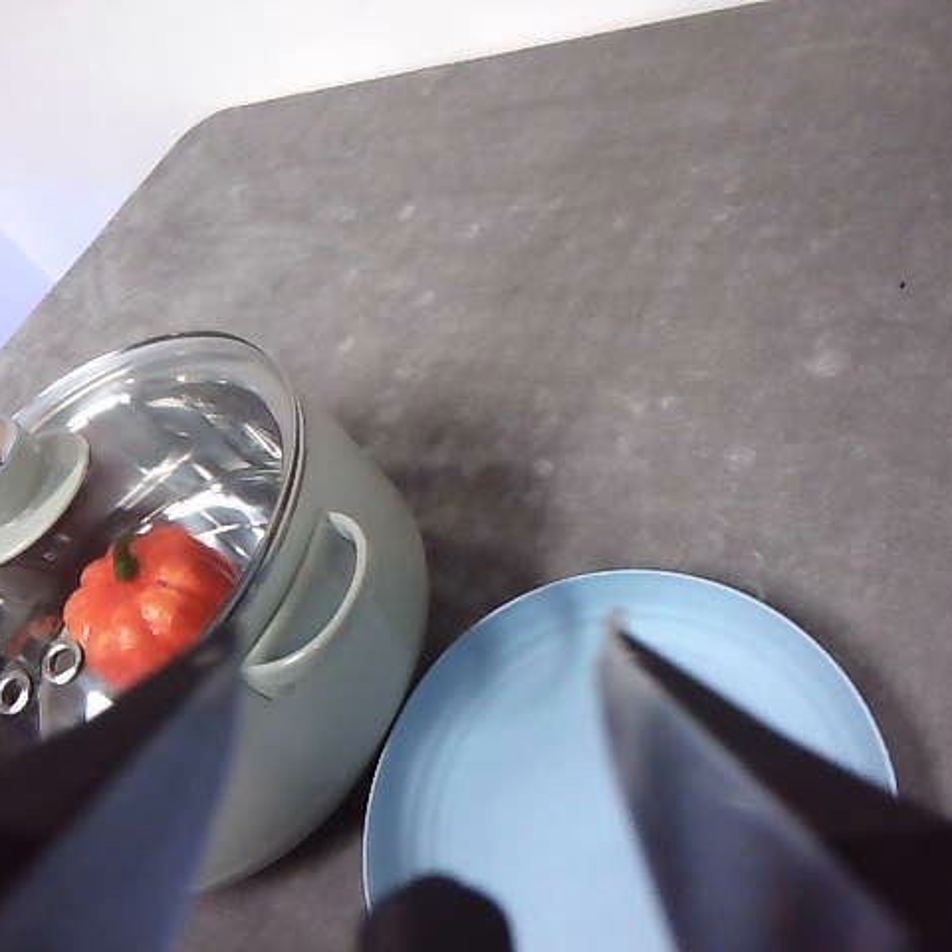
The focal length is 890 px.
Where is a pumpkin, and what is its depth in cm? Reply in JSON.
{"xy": [147, 599], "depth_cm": 40.1}
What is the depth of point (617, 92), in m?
0.662
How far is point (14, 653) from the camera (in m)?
0.461
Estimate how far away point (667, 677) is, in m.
0.110
